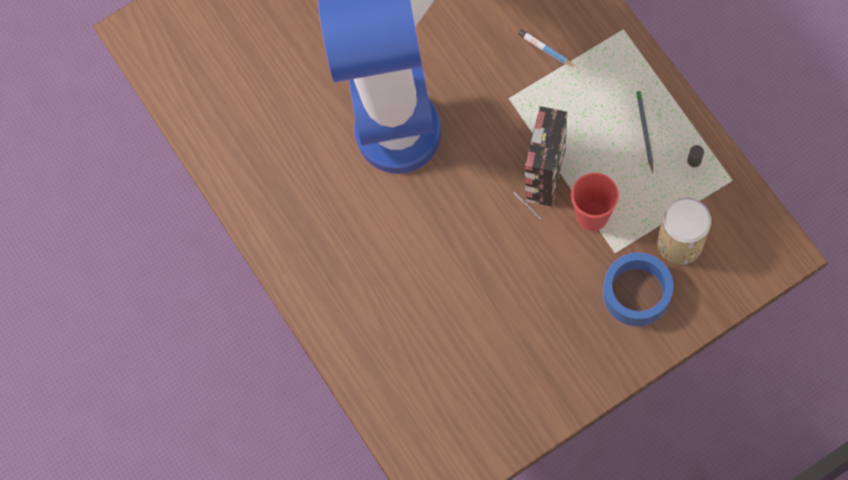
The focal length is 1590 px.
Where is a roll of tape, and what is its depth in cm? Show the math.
Position in the image: (645, 265)
Opposite edges: (638, 253), (638, 326)
Apparent span = 326 - 253 = 73 px
Physical span ≈ 10.5 cm
Depth = focal length · physical span / apparent span = 1590 · 10.5 / 73 = 228.7 cm
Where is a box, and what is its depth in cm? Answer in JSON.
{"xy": [545, 156], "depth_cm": 220.7}
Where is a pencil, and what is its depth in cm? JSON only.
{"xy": [645, 129], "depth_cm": 237.4}
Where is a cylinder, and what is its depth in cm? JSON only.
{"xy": [695, 156], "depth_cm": 232.4}
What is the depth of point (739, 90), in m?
3.078
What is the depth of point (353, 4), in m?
1.849
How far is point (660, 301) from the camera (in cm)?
225.7
